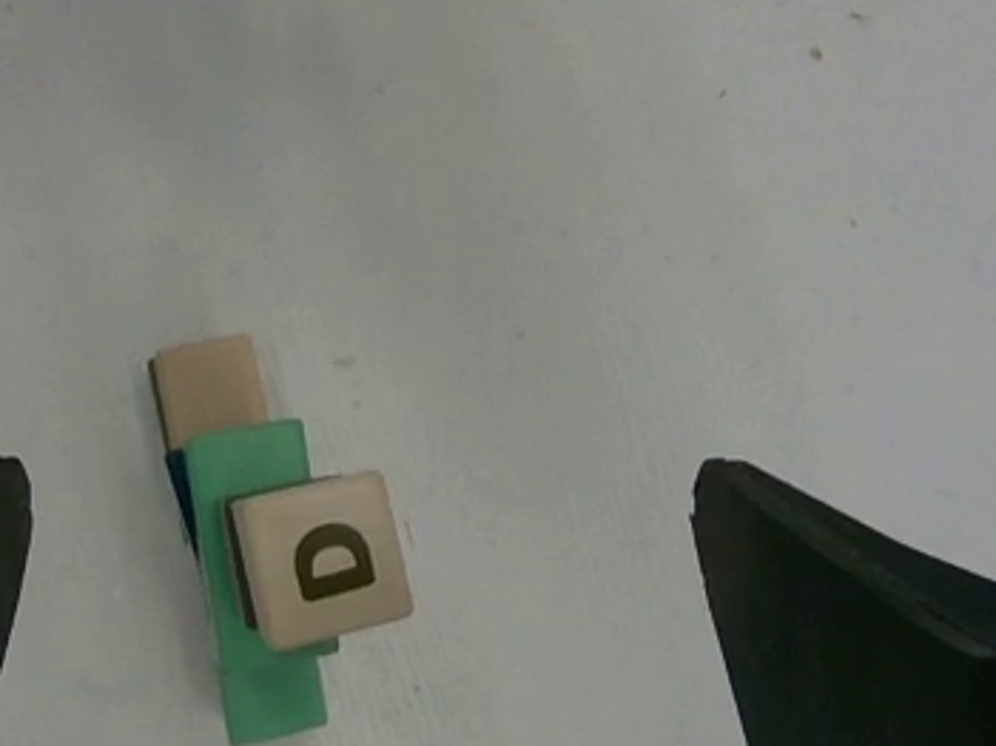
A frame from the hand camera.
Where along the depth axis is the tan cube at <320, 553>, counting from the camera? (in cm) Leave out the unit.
21.7

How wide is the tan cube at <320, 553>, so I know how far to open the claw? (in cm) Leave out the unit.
3.0

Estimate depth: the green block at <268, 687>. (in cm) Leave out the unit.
32.5

